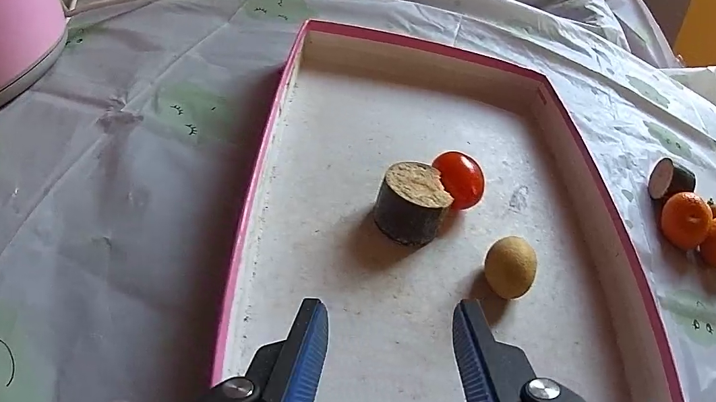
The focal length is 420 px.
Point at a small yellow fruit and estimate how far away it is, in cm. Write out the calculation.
Position in the image: (512, 259)
Edge pixels: (510, 236), (510, 299)
Size in pixels = 299 - 236 = 63 px
True size ≈ 2.9 cm
Distance = focal length × true size / size in pixels = 420 × 2.9 / 63 = 19.3 cm
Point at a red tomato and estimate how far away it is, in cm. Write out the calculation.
Position in the image: (460, 174)
Edge pixels: (448, 151), (475, 204)
Size in pixels = √((475 - 448)² + (204 - 151)²) = 59 px
True size ≈ 3.0 cm
Distance = focal length × true size / size in pixels = 420 × 3.0 / 59 = 21.4 cm
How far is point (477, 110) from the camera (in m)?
0.288
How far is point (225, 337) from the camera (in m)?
0.121
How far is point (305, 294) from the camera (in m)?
0.166
